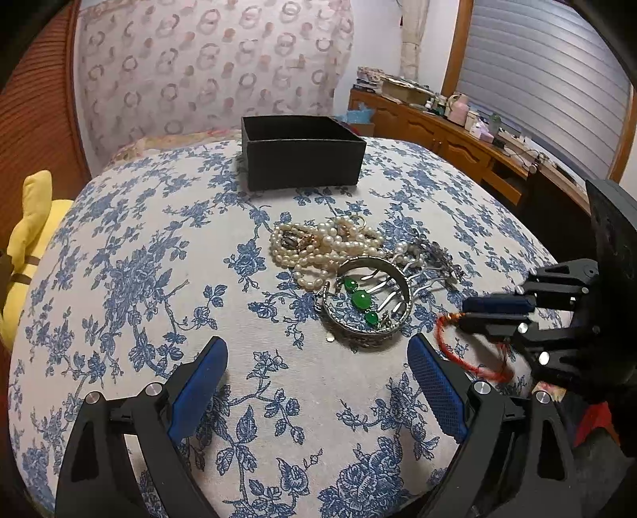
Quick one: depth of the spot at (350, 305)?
0.162 m
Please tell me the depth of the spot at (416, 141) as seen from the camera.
1.440 m
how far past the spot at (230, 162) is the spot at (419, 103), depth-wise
1.131 m
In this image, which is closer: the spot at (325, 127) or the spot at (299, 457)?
The spot at (299, 457)
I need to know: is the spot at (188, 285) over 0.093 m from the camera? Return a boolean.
True
